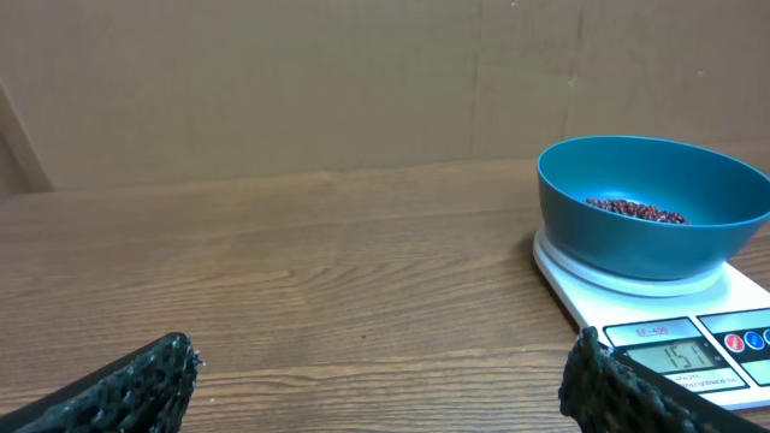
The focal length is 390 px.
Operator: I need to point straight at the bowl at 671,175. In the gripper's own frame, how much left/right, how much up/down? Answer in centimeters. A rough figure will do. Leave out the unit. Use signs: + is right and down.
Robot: [+27, +5]
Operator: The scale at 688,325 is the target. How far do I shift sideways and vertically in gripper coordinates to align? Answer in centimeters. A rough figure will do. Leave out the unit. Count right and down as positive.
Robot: [+22, +12]
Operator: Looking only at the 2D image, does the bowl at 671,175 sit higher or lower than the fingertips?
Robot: higher
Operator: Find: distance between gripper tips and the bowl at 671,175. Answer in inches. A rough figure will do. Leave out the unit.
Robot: 15
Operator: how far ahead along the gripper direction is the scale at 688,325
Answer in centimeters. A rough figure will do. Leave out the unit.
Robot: 15
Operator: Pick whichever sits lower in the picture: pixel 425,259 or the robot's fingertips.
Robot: the robot's fingertips
